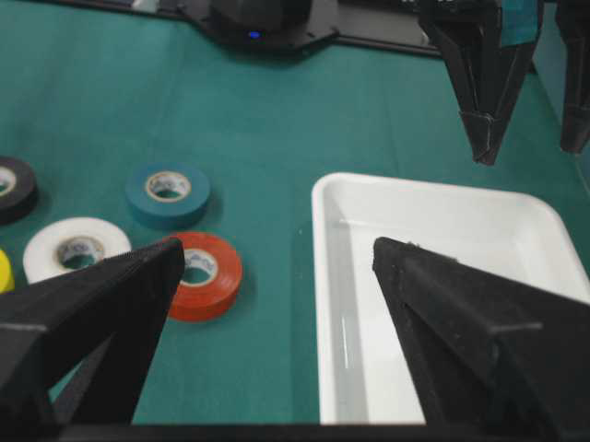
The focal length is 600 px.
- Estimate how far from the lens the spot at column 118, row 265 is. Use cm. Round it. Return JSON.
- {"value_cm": 12}
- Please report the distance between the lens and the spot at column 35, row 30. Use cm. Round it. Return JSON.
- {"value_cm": 66}
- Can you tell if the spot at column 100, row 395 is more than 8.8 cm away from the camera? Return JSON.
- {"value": true}
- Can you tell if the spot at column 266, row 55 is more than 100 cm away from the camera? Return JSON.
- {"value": false}
